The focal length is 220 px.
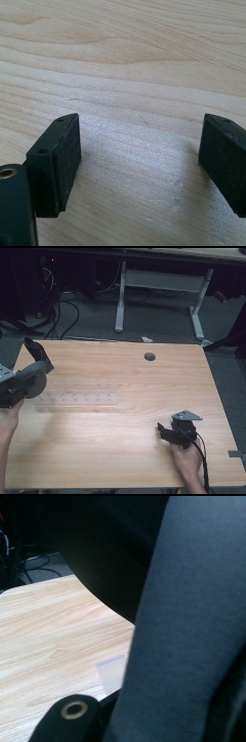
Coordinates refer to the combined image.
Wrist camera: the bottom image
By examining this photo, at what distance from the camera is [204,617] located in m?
0.052

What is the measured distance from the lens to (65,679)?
33.5cm

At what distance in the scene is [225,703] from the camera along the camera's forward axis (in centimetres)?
5.6

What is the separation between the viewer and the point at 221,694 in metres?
0.057

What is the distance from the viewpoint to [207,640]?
53 millimetres

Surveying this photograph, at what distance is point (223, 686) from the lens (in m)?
0.057

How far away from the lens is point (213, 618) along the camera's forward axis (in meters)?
0.052

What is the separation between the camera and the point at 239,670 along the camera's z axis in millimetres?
55

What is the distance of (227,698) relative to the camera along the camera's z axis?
0.056 metres
